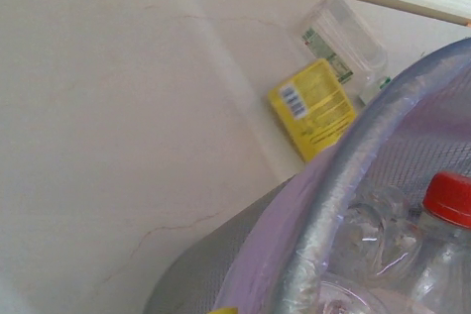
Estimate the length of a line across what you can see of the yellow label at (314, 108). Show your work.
Real span ≈ 6.9 cm
Edges: (284, 127), (343, 92)
Span in the image = √((343 − 284)² + (127 − 92)²) = 69 px
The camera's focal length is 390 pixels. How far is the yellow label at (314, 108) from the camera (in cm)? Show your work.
Distance from the camera = focal length × real span ÷ span in the image = 390 × 6.9 ÷ 69 = 39.0 cm
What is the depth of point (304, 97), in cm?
37.4
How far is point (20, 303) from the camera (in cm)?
28.3
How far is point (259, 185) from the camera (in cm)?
39.3
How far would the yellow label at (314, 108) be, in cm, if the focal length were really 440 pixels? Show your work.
Distance from the camera = focal length × real span ÷ span in the image = 440 × 6.9 ÷ 69 = 44.0 cm
